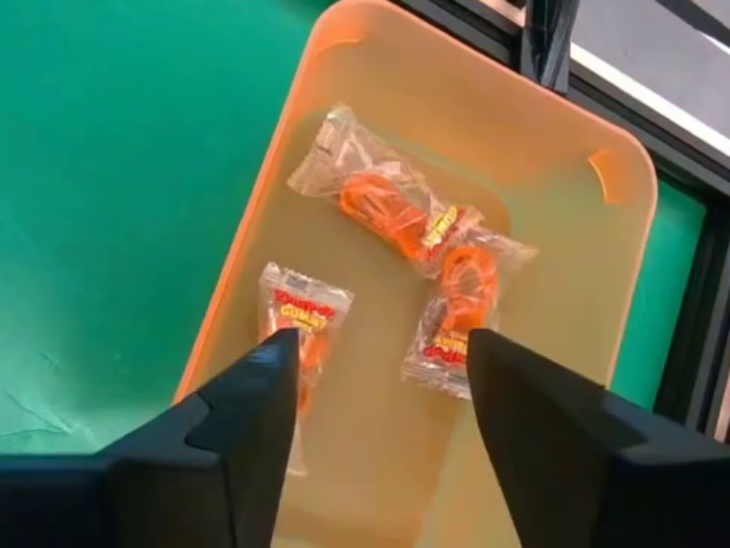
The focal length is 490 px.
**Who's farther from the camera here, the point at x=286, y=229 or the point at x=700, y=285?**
The point at x=700, y=285

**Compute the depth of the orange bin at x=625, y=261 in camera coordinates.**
Approximately 17.4 centimetres

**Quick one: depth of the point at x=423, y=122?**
Approximately 19.3 centimetres

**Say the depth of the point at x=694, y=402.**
Approximately 24.4 centimetres

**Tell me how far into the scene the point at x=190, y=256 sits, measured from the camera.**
Approximately 18.7 centimetres

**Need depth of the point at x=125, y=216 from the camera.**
Approximately 18.0 centimetres

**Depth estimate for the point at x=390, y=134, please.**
Approximately 20.5 centimetres

